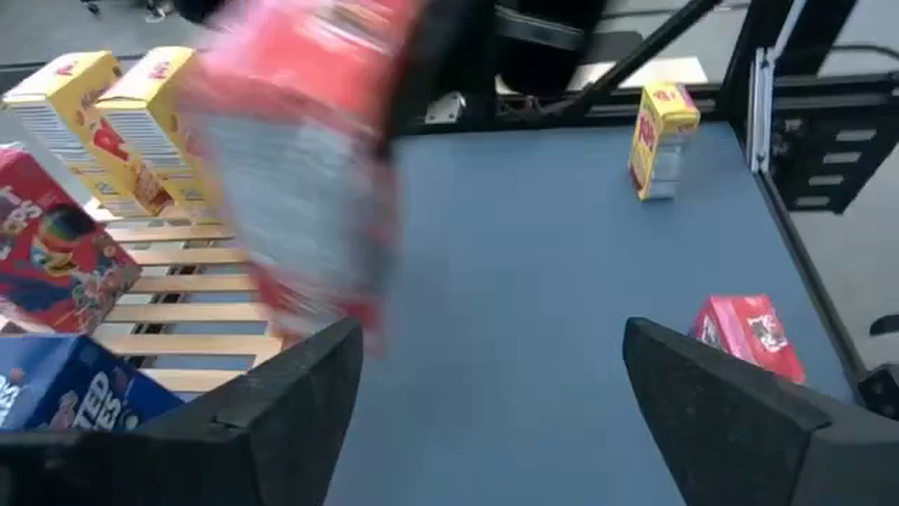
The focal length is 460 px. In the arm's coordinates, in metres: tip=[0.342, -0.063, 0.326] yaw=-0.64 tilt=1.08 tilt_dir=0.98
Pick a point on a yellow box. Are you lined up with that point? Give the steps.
Yellow box: at (138, 107)
Where the gripper would land if lowered straight down: below the picture
Error right in the picture ≈ -0.224 m
Error up in the picture ≈ 0.214 m
Picture right, in the arm's axes = (cos(yaw), sin(yaw)) = (cos(-0.64), sin(-0.64)) = (0.802, -0.597)
Picture up, in the arm's axes = (-sin(yaw), cos(yaw)) = (0.597, 0.802)
Move = error right · picture right + error up · picture up = -0.224 · (0.802, -0.597) + 0.214 · (0.597, 0.802) = (-0.052, 0.305) m
Goal = tip + move = (0.342, -0.063) + (-0.052, 0.305) = (0.290, 0.242) m
Length of the move = √((-0.052)² + 0.305²) = 0.309 m
Lined up (within 0.02 m)? 0.309 ≥ 0.02, so no
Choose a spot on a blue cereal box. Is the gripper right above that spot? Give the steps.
Blue cereal box: at (70, 387)
Where the gripper would land if lowered straight down: below the picture
Error right in the picture ≈ -0.168 m
Error up in the picture ≈ 0.022 m
Picture right, in the arm's axes = (cos(yaw), sin(yaw)) = (cos(-0.64), sin(-0.64)) = (0.802, -0.597)
Picture up, in the arm's axes = (-sin(yaw), cos(yaw)) = (0.597, 0.802)
Move = error right · picture right + error up · picture up = -0.168 · (0.802, -0.597) + 0.022 · (0.597, 0.802) = (-0.122, 0.118) m
Goal = tip + move = (0.342, -0.063) + (-0.122, 0.118) = (0.220, 0.055) m
Length of the move = √((-0.122)² + 0.118²) = 0.170 m
Lined up (within 0.02 m)? 0.170 ≥ 0.02, so no
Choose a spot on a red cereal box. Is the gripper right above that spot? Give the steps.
Red cereal box: at (70, 271)
Where the gripper would land if lowered straight down: below the picture
Error right in the picture ≈ -0.293 m
Error up in the picture ≈ 0.144 m
Picture right, in the arm's axes = (cos(yaw), sin(yaw)) = (cos(-0.64), sin(-0.64)) = (0.802, -0.597)
Picture up, in the arm's axes = (-sin(yaw), cos(yaw)) = (0.597, 0.802)
Move = error right · picture right + error up · picture up = -0.293 · (0.802, -0.597) + 0.144 · (0.597, 0.802) = (-0.149, 0.290) m
Goal = tip + move = (0.342, -0.063) + (-0.149, 0.290) = (0.193, 0.227) m
Length of the move = √((-0.149)² + 0.290²) = 0.326 m
Lined up (within 0.02 m)? 0.326 ≥ 0.02, so no
